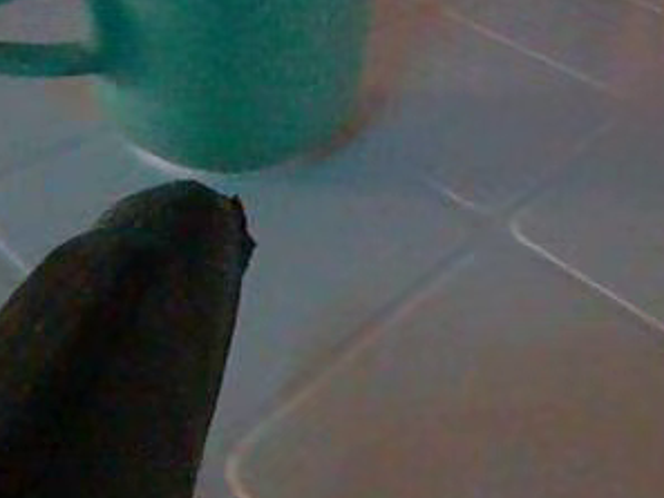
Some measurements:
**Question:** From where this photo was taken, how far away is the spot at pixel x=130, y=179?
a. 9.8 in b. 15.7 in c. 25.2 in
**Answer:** a.

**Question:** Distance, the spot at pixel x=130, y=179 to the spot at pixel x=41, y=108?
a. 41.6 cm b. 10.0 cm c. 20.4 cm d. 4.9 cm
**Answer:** d.

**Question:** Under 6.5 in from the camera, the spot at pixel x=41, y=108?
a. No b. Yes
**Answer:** a.

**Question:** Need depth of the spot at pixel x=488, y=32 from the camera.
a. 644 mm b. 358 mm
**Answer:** b.

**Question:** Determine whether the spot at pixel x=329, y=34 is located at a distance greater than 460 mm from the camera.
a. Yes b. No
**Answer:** b.

